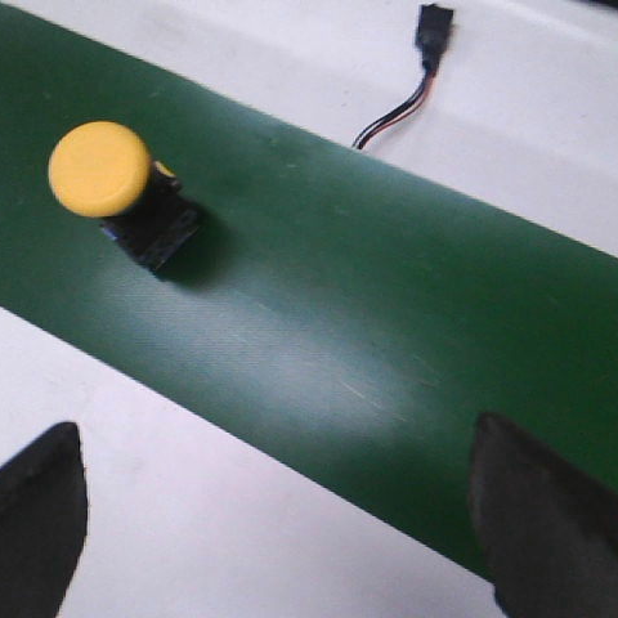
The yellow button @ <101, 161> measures 0.04m across.
